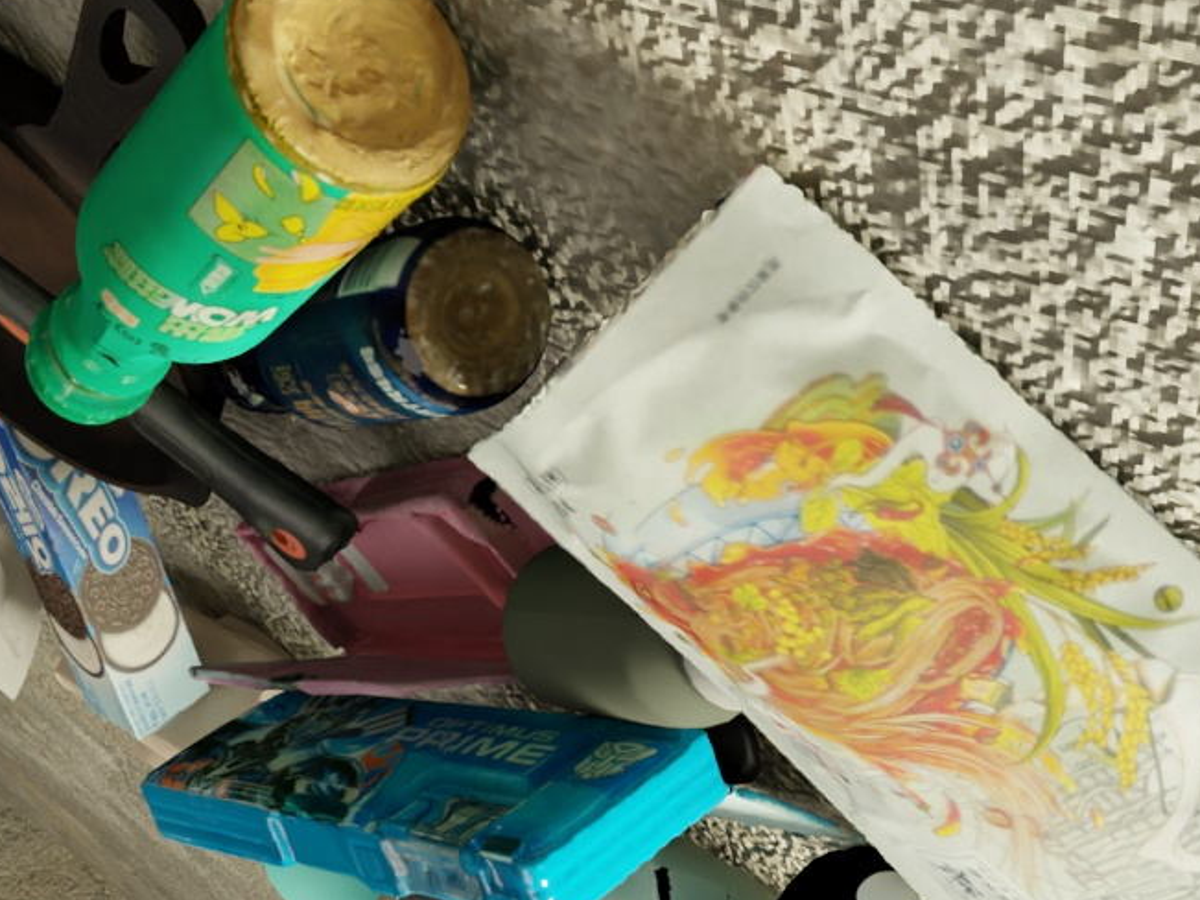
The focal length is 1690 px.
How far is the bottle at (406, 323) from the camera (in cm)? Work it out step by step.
Endpoints: (229, 392), (548, 286)
Actual size ≈ 10.7 cm
Size in the image = √((548 - 229)² + (392 - 286)²) = 336 px
Distance from the camera = focal length · actual size / size in the image = 1690 · 10.7 / 336 = 53.8 cm
